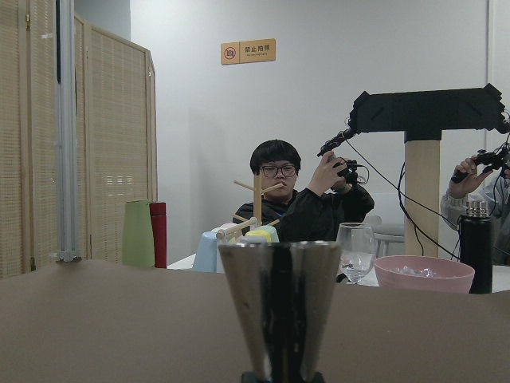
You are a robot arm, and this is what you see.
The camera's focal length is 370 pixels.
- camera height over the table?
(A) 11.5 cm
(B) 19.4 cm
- (B) 19.4 cm
